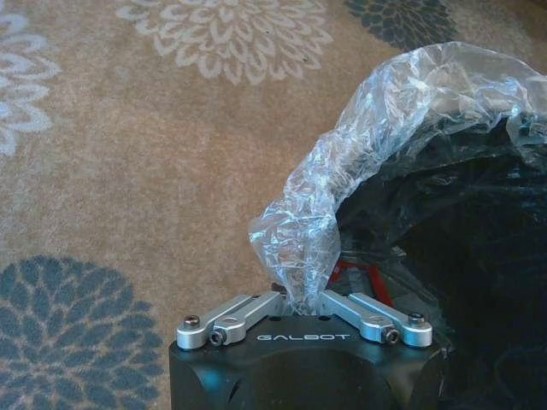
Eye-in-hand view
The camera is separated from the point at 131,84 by 538 millimeters.
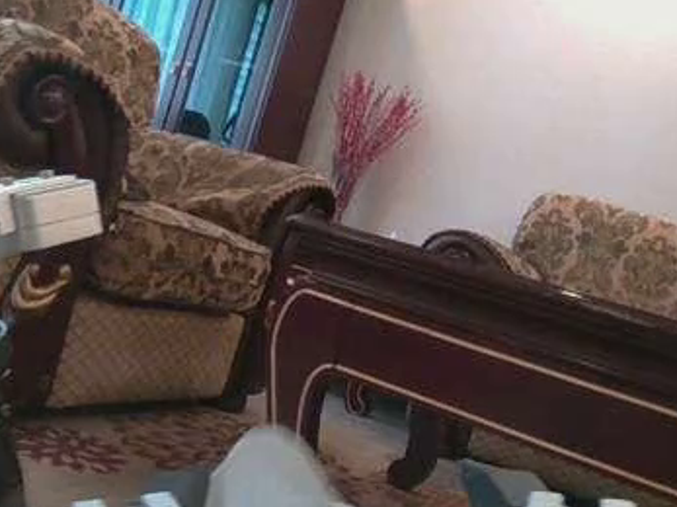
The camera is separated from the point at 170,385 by 1703 millimeters.
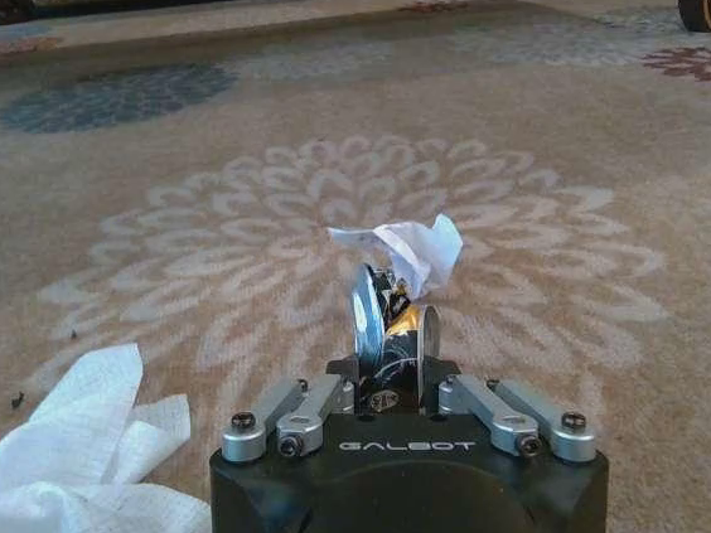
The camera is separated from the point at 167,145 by 599 millimeters.
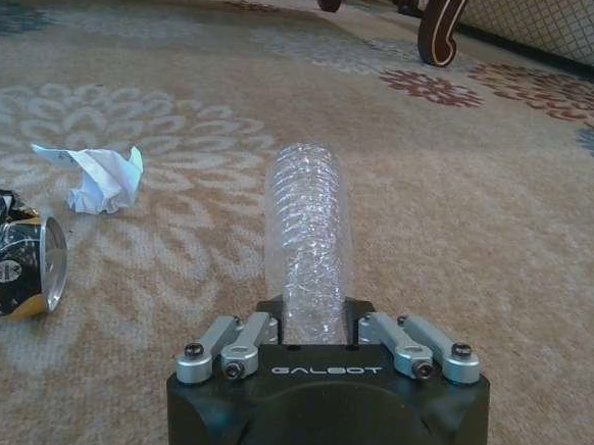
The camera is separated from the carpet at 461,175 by 487 millimeters.
